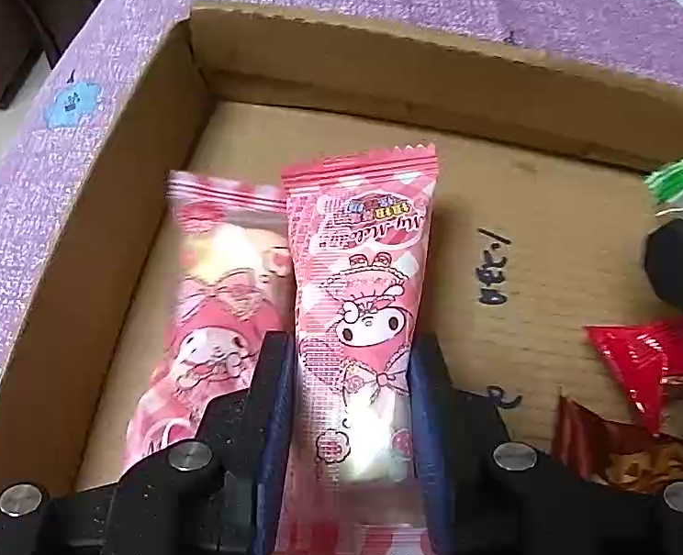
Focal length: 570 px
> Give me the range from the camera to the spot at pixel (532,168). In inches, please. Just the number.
6.6
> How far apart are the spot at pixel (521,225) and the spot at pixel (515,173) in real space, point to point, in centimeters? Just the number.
1.8
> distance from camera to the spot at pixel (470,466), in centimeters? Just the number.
8.2
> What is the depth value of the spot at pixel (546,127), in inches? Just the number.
6.2
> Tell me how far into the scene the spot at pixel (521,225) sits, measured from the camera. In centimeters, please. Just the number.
16.0
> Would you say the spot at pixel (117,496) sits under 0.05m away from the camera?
No
